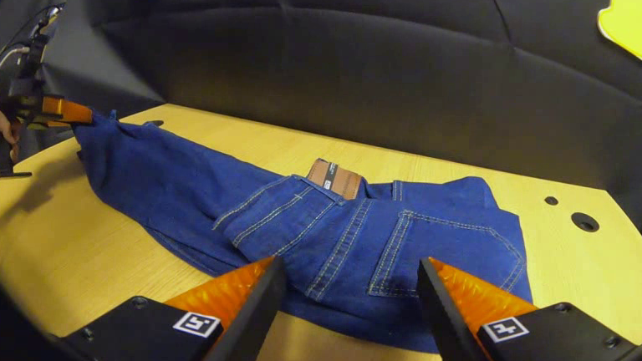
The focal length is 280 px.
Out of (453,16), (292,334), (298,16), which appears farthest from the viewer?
(298,16)

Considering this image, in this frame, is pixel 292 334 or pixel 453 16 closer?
pixel 292 334

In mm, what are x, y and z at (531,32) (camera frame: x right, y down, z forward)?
(267, -209, 209)

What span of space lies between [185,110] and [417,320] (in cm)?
65.3

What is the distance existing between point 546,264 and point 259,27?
551mm

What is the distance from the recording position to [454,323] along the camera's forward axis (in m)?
0.08

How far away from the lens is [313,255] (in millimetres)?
206

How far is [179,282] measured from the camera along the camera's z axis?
0.21 meters

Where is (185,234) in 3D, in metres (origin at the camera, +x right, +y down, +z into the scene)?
(-0.139, 0.066, 0.246)

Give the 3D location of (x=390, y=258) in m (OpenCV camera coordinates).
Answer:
(0.054, 0.073, 0.202)

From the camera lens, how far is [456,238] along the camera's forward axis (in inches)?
8.46

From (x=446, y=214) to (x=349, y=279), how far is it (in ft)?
0.42

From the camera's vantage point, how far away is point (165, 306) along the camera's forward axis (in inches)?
3.21

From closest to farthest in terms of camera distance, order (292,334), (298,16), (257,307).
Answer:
1. (257,307)
2. (292,334)
3. (298,16)

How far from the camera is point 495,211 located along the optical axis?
24.0cm

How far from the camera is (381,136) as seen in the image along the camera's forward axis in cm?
44.0

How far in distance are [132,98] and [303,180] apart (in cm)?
68.1

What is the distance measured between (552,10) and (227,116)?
2.071 feet

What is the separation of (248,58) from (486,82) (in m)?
0.39

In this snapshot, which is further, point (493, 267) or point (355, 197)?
point (355, 197)

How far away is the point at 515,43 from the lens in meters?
0.23

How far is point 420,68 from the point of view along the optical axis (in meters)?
0.32

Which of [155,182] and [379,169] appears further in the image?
[379,169]
